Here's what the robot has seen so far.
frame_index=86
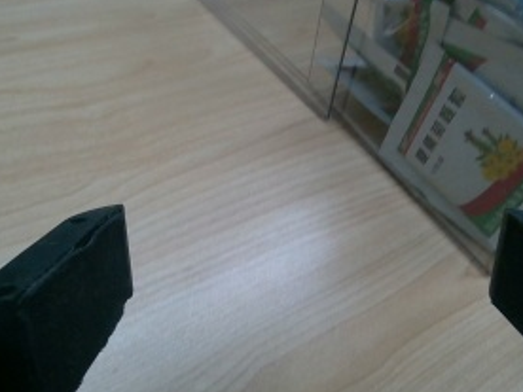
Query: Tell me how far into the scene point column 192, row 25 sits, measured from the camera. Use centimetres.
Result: 31.6 cm
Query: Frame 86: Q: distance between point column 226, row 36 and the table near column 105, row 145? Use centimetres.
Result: 13.9 cm
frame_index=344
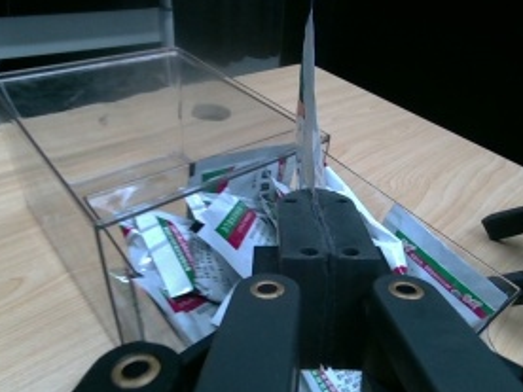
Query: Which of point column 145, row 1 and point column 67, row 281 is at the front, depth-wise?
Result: Point column 67, row 281
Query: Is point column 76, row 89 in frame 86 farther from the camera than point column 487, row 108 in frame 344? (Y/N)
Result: N
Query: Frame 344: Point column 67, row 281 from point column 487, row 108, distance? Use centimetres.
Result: 87.0 cm
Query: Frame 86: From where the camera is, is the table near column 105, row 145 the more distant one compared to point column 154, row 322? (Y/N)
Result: Y
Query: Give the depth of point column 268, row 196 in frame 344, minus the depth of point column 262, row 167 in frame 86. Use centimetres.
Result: 5.5 cm
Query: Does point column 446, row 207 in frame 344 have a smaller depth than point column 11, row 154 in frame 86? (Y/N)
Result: N
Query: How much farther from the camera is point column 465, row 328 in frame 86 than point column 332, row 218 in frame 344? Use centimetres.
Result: 7.4 cm
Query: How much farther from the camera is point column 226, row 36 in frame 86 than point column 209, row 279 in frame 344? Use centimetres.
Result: 11.4 cm
